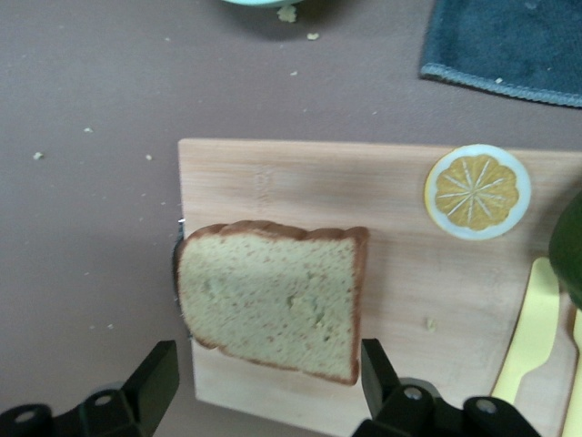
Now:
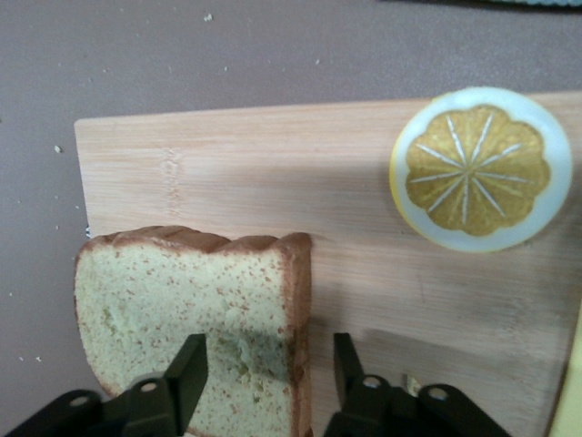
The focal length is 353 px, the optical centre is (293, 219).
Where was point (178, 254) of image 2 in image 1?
[275, 241]
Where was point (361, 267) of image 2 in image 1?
[401, 249]
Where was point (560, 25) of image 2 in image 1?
[526, 109]
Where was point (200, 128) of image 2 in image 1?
[289, 153]
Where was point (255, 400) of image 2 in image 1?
[326, 338]
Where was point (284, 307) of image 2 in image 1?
[353, 275]
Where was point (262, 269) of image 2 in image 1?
[339, 251]
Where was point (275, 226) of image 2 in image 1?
[341, 222]
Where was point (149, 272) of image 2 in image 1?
[249, 254]
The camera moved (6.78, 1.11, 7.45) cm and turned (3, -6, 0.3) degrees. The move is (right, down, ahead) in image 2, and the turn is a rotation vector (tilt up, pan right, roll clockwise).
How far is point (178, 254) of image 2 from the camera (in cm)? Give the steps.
In image 1: (275, 241)
Lens distortion: small
Without the rotation = (275, 241) rotated by (-3, 6, -0.3) degrees = (312, 260)
Disparity in x = 312 - 178 = 134 px
Pixels from centre = 312 - 293 = 19 px
Depth = (focal length * move right - pixels from centre * move ahead) / disparity = (353 * 6.78 - 19 * 7.45) / 134 = (2393.34 - 141.55) / 134 = 2251.79 / 134 = 16.8 cm
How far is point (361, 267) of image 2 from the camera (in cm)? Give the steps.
In image 1: (401, 249)
Lens distortion: small
Without the rotation = (401, 249) rotated by (-3, 6, -0.3) degrees = (444, 269)
Disparity in x = 444 - 361 = 83 px
Pixels from centre = 444 - 293 = 151 px
Depth = (focal length * move right - pixels from centre * move ahead) / disparity = (353 * 6.78 - 151 * 7.45) / 83 = (2393.34 - 1124.95) / 83 = 1268.39 / 83 = 15.3 cm
